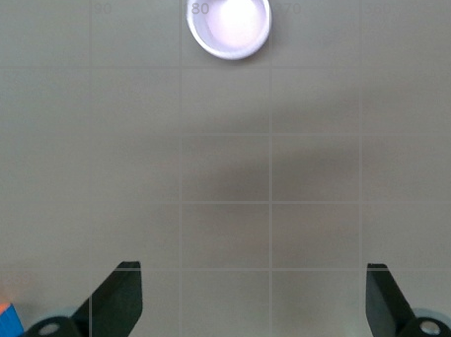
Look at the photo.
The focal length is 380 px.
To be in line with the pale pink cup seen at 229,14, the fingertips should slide 5.5 cm left.
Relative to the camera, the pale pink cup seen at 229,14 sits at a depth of 49.8 cm.
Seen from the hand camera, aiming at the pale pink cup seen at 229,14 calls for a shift up.
